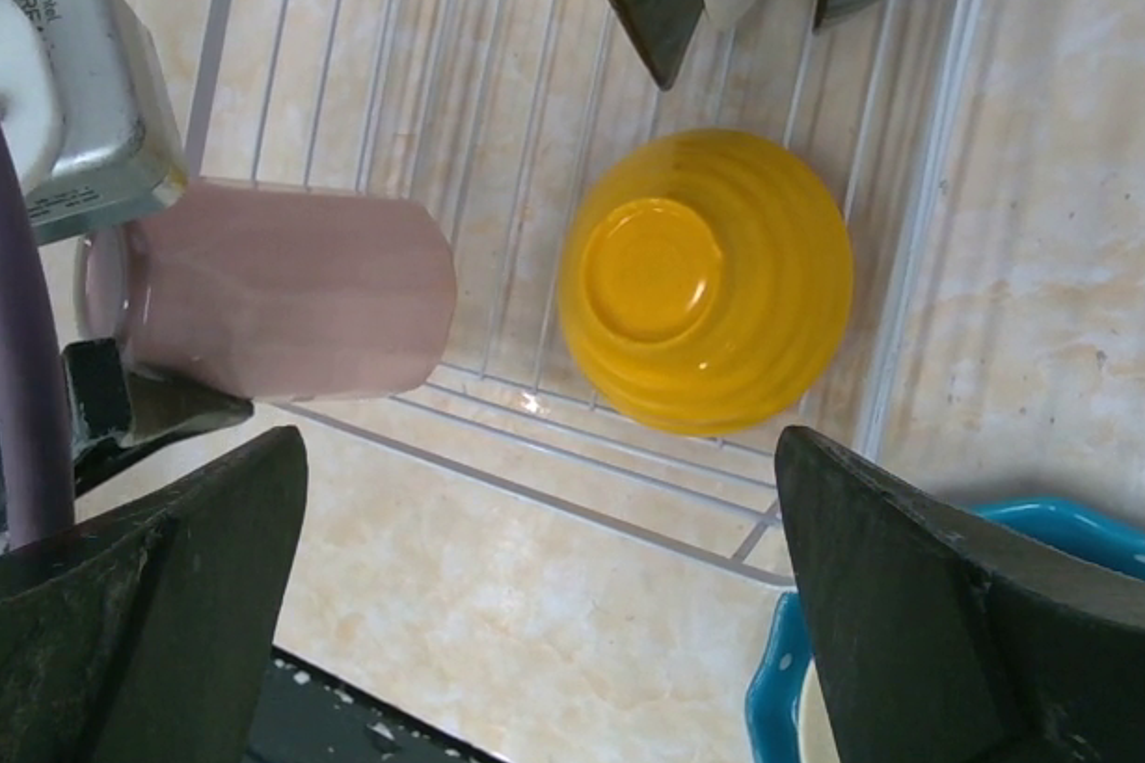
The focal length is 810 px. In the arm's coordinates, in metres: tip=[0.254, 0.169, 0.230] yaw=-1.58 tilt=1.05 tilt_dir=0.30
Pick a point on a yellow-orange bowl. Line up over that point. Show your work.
Yellow-orange bowl: pixel (704, 280)
Going straight down, the gripper lands at: (790, 427)
Error right in the picture ≈ -0.012 m
Error up in the picture ≈ 0.052 m
Picture right, in the arm's axes = (cos(yaw), sin(yaw)) = (cos(-1.58), sin(-1.58)) = (-0.009, -1.000)
Picture up, in the arm's axes = (-sin(yaw), cos(yaw)) = (1.000, -0.009)
Move = error right × picture right + error up × picture up = -0.012 × (-0.009, -1.000) + 0.052 × (1.000, -0.009) = (0.052, 0.012) m
Target = tip + move = (0.254, 0.169) + (0.052, 0.012) = (0.306, 0.181) m
Length of the move = √(0.052² + 0.012²) = 0.053 m
Already lined up (within 0.02 m)? 0.053 ≥ 0.02, so no
